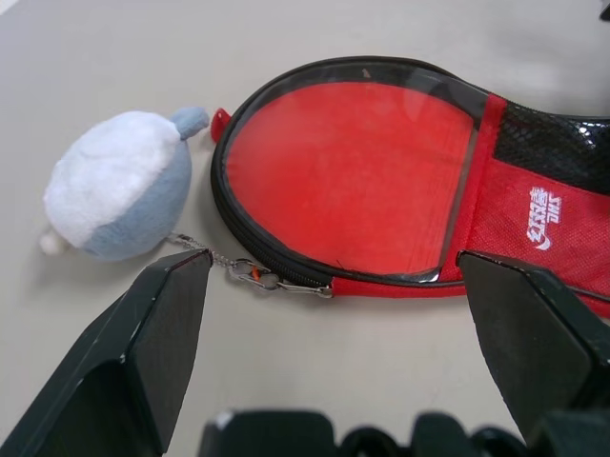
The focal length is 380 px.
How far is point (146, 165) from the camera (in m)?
0.186
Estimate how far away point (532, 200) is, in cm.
21.2
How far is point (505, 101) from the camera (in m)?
0.240
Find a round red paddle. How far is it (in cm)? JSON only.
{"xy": [353, 171], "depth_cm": 23.1}
